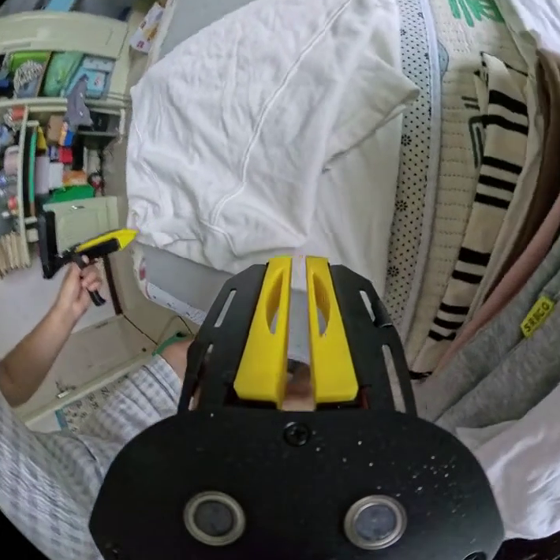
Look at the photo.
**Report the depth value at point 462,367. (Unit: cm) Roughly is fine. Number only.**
12

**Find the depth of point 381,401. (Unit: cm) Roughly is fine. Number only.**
6

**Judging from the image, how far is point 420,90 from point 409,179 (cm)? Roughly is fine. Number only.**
8

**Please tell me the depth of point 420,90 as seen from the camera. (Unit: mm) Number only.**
112

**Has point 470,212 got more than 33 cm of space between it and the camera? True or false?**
False.

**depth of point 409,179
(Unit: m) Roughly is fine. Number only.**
0.15

